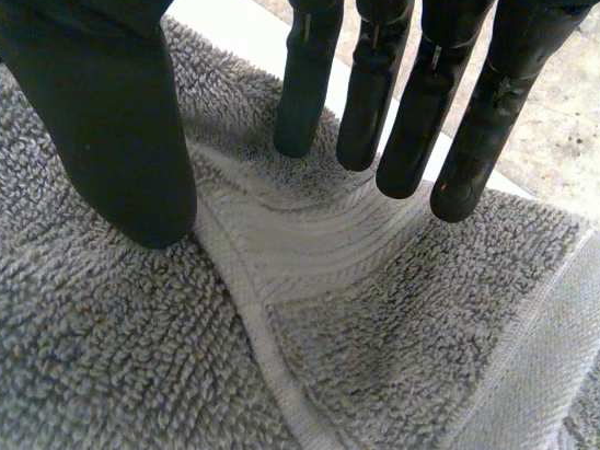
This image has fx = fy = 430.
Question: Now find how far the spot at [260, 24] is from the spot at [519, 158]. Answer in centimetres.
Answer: 36.7cm

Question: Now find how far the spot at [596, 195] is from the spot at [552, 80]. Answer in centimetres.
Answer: 13.6cm

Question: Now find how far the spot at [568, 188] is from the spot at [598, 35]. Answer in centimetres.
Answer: 16.2cm

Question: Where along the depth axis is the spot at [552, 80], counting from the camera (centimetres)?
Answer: 46.7cm

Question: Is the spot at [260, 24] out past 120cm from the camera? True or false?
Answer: False

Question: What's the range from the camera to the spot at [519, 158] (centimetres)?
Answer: 50.0cm

